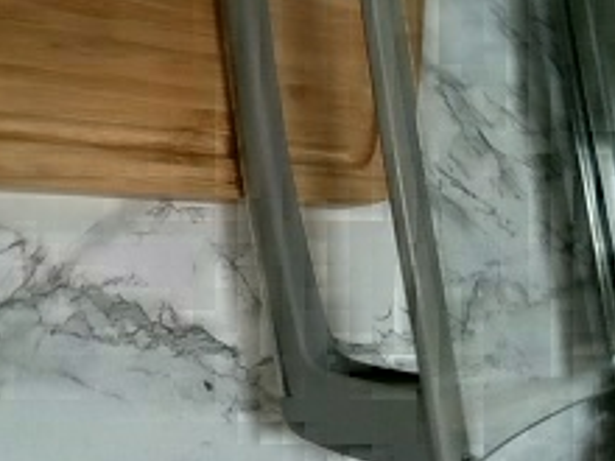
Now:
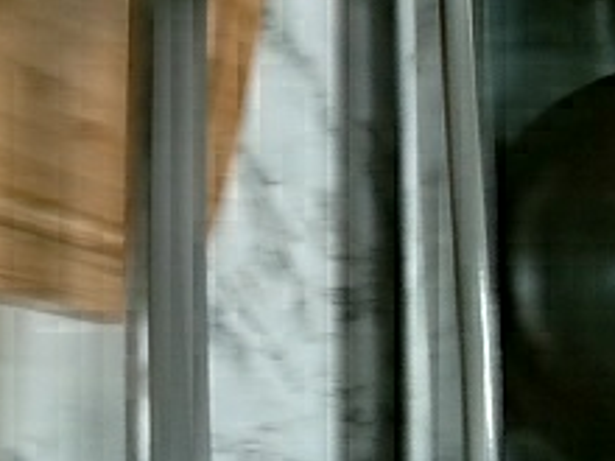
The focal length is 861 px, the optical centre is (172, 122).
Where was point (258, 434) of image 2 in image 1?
[484, 268]
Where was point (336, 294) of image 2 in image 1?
[535, 160]
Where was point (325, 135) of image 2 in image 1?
[504, 39]
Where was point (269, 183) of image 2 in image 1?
[461, 86]
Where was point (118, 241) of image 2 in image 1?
[337, 155]
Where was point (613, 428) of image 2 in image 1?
out of view
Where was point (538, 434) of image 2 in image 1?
out of view
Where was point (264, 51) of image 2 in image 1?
out of view
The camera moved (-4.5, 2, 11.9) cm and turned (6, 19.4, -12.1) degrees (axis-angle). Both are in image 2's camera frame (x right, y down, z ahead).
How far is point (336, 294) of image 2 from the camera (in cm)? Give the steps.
Same point in image 1: (535, 160)
Lens distortion: small
With the camera's turn undone = (535, 160) rotated by (-6, -19.4, 12.1) degrees = (205, 286)
Disparity in x = 205 − 336 = -131 px
Pixels from centre = 205 − 172 = 33 px
Depth = (focal length × move right − pixels from centre × move ahead) / disparity = (861 × (-4.5) − 33 × 11.9) / (-131) = (-3874.5 − 392.7) / (-131) = -4267.2 / (-131) = 32.6 cm
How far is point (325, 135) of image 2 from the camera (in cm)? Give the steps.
Same point in image 1: (504, 39)
Lens distortion: small
With the camera's turn undone = (504, 39) rotated by (-6, -19.4, 12.1) degrees = (199, 169)
Disparity in x = 199 − 325 = -126 px
Pixels from centre = 199 − 172 = 27 px
Depth = (focal length × move right − pixels from centre × move ahead) / disparity = (861 × (-4.5) − 27 × 11.9) / (-126) = (-3874.5 − 321.3) / (-126) = -4195.8 / (-126) = 33.3 cm
